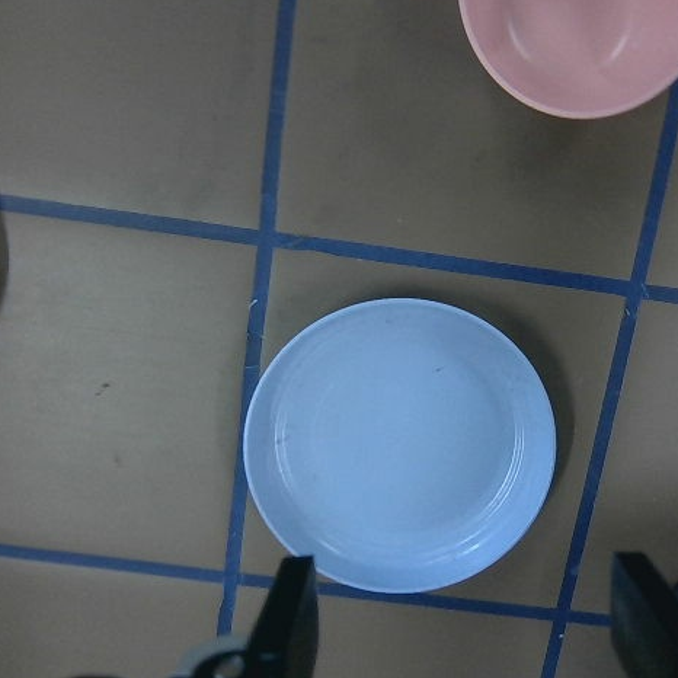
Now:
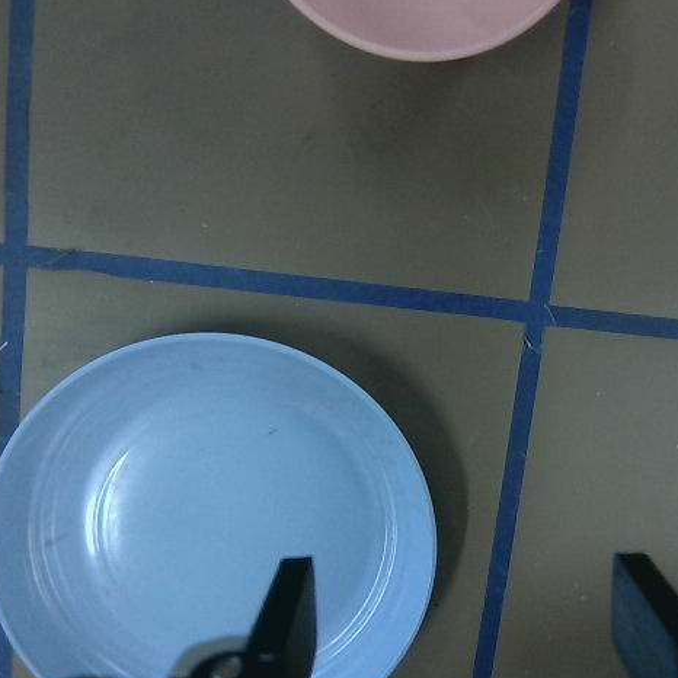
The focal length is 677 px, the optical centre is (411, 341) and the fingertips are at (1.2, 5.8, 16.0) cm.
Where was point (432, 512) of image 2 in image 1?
[554, 430]
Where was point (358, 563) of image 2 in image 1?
[494, 465]
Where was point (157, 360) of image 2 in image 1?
[364, 316]
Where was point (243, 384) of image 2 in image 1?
[422, 335]
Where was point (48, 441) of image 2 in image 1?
[286, 370]
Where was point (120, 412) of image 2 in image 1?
[334, 351]
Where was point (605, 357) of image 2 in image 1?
out of view
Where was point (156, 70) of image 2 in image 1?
[373, 109]
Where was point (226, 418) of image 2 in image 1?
[406, 358]
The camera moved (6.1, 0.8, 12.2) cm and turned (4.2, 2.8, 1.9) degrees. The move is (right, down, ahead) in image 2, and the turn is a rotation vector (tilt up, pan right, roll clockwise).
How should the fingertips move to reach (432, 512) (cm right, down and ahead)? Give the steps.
Match in image 1: (554, 430)
Lens distortion: small
With the camera's turn undone = (554, 430) rotated by (-4.2, -2.8, -1.9) degrees = (525, 476)
Parallax in x = 525 - 432 = 93 px
Pixels from centre = 525 - 411 = 114 px
Depth = (focal length * move right - pixels from centre * move ahead) / parallax = (677 * 6.1 - 114 * 12.2) / 93 = (4129.7 - 1390.8) / 93 = 2738.9 / 93 = 29.5 cm
Right of the camera = (x - centre x) * depth / focal length = (432 - 411) * 29.5 / 677 = 0.9 cm
Down from the camera = (y - centre y) * depth / focal length = (512 - 341) * 29.5 / 677 = 7.5 cm
From the fingertips = (right, down, depth) - fingertips = (0.9, 7.5, 29.5) - (1.2, 5.8, 16.0) = (-0.3, 1.7, 13.5) cm
Between the fingers? no
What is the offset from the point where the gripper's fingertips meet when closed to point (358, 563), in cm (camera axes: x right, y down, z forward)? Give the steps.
Match in image 1: (494, 465)
Lens distortion: small
With the camera's turn undone = (494, 465) rotated by (-4.2, -2.8, -1.9) degrees = (467, 514)
Parallax in x = 467 - 358 = 109 px
Pixels from centre = 467 - 411 = 56 px
Depth = (focal length * move right - pixels from centre * move ahead) / parallax = (677 * 6.1 - 56 * 12.2) / 109 = (4129.7 - 683.2) / 109 = 3446.5 / 109 = 31.6 cm
Right of the camera = (x - centre x) * depth / focal length = (358 - 411) * 31.6 / 677 = -2.5 cm
Down from the camera = (y - centre y) * depth / focal length = (563 - 341) * 31.6 / 677 = 10.4 cm
From the fingertips = (right, down, depth) - fingertips = (-2.5, 10.4, 31.6) - (1.2, 5.8, 16.0) = (-3.7, 4.6, 15.6) cm
Between the fingers? no
